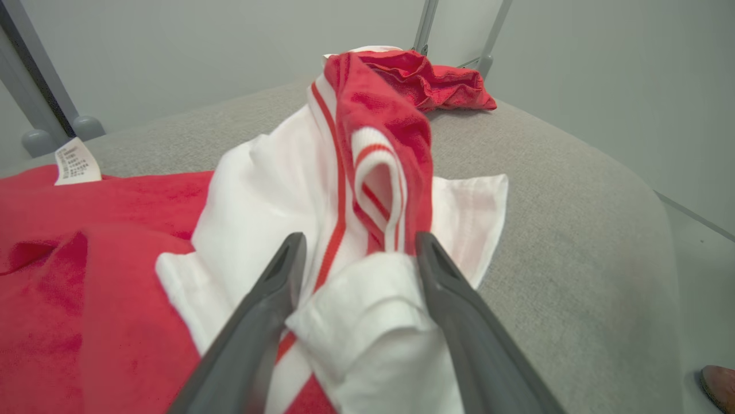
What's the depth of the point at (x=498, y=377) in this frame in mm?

57 mm.

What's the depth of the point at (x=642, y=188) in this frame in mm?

346 mm.

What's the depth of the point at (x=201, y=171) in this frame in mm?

196 mm.

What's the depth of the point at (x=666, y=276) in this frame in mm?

241 mm.

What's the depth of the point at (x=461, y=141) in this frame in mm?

328 mm.

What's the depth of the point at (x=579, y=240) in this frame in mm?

253 mm.

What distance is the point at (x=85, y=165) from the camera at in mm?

201 mm.

